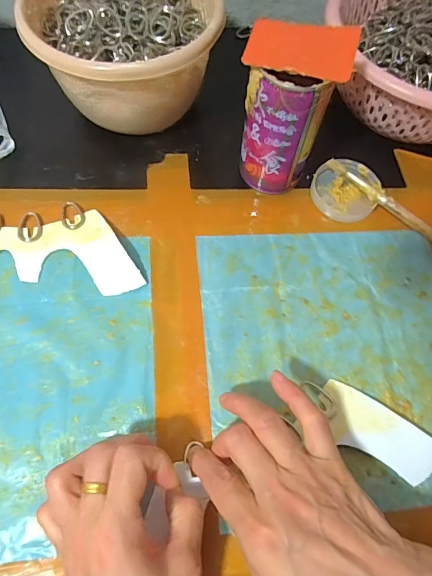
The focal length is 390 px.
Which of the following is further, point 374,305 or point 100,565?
point 374,305

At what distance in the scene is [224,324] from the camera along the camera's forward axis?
1.087ft

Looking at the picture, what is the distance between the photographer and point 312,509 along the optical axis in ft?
0.697

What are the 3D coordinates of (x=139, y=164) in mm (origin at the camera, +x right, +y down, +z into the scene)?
(-78, -126, 396)

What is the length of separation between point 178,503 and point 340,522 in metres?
0.099

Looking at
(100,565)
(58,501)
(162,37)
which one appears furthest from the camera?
(162,37)

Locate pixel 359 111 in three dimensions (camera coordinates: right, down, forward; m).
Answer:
(0.151, -0.185, 0.407)

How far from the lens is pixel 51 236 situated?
353 mm

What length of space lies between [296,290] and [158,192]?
0.165 metres

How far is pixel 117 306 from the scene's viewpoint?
0.333 meters

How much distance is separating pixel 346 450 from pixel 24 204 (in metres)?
0.352

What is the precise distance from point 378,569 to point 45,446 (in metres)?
0.225

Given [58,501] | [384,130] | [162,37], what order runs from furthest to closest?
[384,130] > [162,37] > [58,501]

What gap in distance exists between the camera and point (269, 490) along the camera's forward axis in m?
0.221

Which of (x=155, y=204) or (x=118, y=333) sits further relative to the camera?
(x=155, y=204)

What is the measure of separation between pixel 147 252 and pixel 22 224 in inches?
4.65

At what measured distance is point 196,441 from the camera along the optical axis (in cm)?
28.8

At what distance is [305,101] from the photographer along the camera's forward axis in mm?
290

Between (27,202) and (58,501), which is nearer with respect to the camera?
(58,501)

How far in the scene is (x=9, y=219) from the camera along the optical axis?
1.177 ft

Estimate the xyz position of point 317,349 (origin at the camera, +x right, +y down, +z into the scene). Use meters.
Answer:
(0.085, 0.051, 0.326)

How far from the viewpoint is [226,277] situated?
349 mm

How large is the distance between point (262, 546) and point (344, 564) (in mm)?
42
